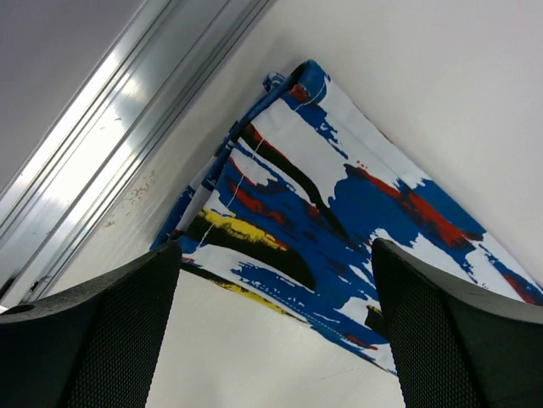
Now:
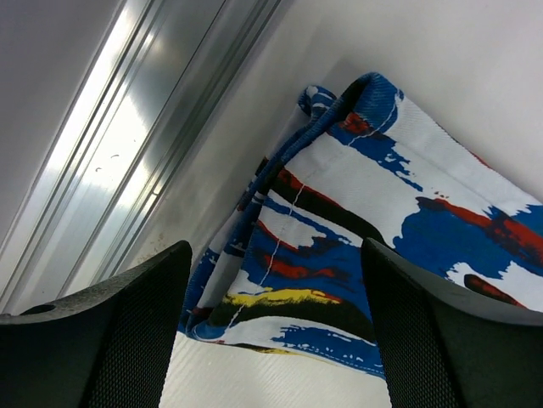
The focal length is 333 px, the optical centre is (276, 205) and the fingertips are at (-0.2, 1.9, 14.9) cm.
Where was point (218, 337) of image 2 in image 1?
[190, 254]
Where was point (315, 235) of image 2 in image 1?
[269, 178]
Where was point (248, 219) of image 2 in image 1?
[221, 161]
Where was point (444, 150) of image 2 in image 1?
[359, 124]
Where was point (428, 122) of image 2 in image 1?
[347, 100]
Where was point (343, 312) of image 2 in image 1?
[289, 259]
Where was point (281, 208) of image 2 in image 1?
[246, 152]
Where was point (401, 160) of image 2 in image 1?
[331, 129]
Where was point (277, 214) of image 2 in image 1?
[243, 155]
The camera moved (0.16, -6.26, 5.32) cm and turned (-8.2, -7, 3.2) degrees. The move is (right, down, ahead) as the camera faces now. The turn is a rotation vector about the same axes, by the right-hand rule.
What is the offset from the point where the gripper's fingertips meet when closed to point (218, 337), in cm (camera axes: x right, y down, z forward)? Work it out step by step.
Same point in image 1: (190, 254)
Lens distortion: small
With the camera's turn undone = (190, 254) rotated by (8.2, 7, -3.2) degrees = (234, 209)
Shift in y = 209 − 337 = -128 px
Pixels from centre = 209 − 205 = 4 px
Depth = (focal length × move down − pixels from centre × move ahead) ÷ shift = (333 × (-6.26) − 4 × 5.32) ÷ (-128) = (-2084.58 − 21.28) ÷ (-128) = -2105.86 ÷ (-128) = 16.5 cm
Right of the camera = (x − centre x) × depth ÷ focal length = (218 − 276) × 16.5 ÷ 333 = -2.9 cm
Down from the camera = (y − centre y) × depth ÷ focal length = (337 − 205) × 16.5 ÷ 333 = 6.5 cm
From the fingertips = (right, down, depth) − fingertips = (-2.9, 6.5, 16.5) − (-0.2, 1.9, 14.9) = (-2.7, 4.6, 1.6) cm
Would the fingertips close on that exact spot? no
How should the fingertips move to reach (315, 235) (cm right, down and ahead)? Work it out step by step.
Same point in image 1: (269, 178)
Lens distortion: small
With the camera's turn undone = (269, 178) rotated by (8.2, 7, -3.2) degrees = (307, 128)
Shift in y = 128 − 235 = -107 px
Pixels from centre = 128 − 205 = -77 px
Depth = (focal length × move down − pixels from centre × move ahead) ÷ shift = (333 × (-6.26) − (-77) × 5.32) ÷ (-107) = (-2084.58 − (-409.64)) ÷ (-107) = -1674.94 ÷ (-107) = 15.7 cm
Right of the camera = (x − centre x) × depth ÷ focal length = (315 − 276) × 15.7 ÷ 333 = 1.8 cm
Down from the camera = (y − centre y) × depth ÷ focal length = (235 − 205) × 15.7 ÷ 333 = 1.4 cm
From the fingertips = (right, down, depth) − fingertips = (1.8, 1.4, 15.7) − (-0.2, 1.9, 14.9) = (2.0, -0.5, 0.8) cm
Would the fingertips close on that exact spot? maybe
